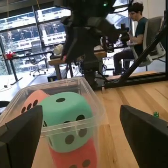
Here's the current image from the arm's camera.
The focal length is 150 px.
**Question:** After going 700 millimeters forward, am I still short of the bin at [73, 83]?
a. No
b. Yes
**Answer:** a. No

